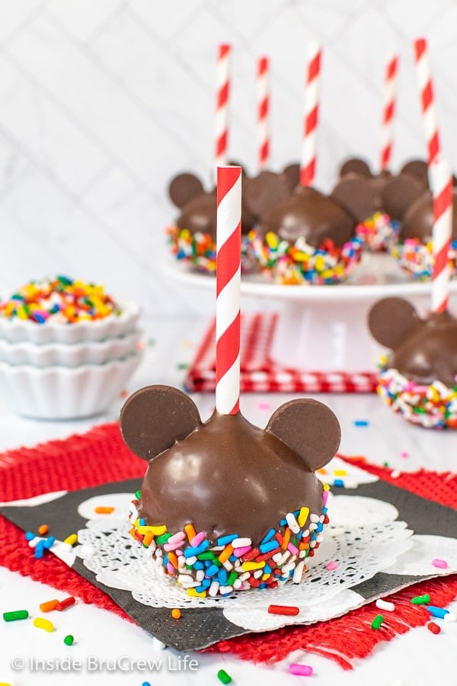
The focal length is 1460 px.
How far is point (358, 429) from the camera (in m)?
0.56
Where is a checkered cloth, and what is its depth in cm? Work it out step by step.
Position in the image: (266, 368)
Opposite edges: (196, 353), (375, 385)
Apparent size = √((375 - 196)² + (385 - 353)²) = 182 px
Actual size ≈ 7.7 cm
Depth = focal length × actual size / apparent size = 1460 × 7.7 / 182 = 61.8 cm
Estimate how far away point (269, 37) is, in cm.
78.4
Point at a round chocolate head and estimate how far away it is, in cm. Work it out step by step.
Position in the image: (225, 462)
Opposite edges: (128, 445), (324, 463)
Apparent size = √((324 - 128)² + (463 - 445)²) = 197 px
Actual size ≈ 5.4 cm
Depth = focal length × actual size / apparent size = 1460 × 5.4 / 197 = 40.0 cm
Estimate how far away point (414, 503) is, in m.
0.46
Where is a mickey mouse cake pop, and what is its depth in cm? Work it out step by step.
Position in the image: (227, 463)
Opposite edges: (218, 170), (230, 591)
Apparent size = √((230 - 218)² + (591 - 170)²) = 421 px
Actual size ≈ 11.4 cm
Depth = focal length × actual size / apparent size = 1460 × 11.4 / 421 = 39.5 cm
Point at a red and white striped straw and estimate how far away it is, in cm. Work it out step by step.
Position in the image: (227, 290)
Opposite edges: (227, 413), (229, 168)
Apparent size = √((229 - 227)² + (413 - 168)²) = 245 px
Actual size ≈ 6.6 cm
Depth = focal length × actual size / apparent size = 1460 × 6.6 / 245 = 39.3 cm
